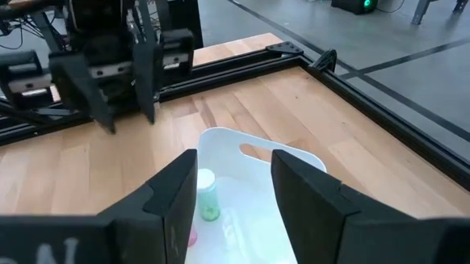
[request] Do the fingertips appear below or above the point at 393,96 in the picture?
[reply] Below.
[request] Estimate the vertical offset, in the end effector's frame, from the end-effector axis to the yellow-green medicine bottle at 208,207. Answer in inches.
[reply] 5.3 in down.
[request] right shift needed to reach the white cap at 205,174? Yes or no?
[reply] No.
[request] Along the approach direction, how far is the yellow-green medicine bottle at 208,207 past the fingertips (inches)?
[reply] 5.5 in.
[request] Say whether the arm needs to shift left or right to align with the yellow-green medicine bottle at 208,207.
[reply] Left.
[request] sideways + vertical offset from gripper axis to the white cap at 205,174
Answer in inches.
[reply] 0.7 in left, then 3.7 in down.
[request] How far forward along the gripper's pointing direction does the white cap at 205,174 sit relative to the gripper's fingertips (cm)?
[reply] 13.9 cm.
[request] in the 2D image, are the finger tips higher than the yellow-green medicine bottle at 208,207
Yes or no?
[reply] Yes.
